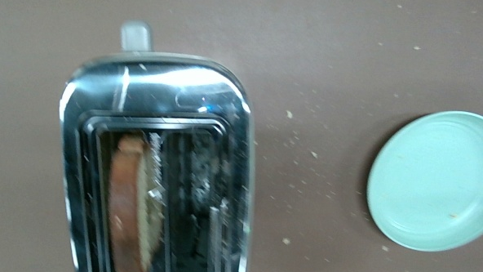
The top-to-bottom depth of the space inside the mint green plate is 13 millimetres.
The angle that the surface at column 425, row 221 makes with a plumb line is 88°.
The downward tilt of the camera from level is 80°.
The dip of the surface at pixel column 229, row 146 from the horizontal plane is 4°.
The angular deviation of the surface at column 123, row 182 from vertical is 63°.
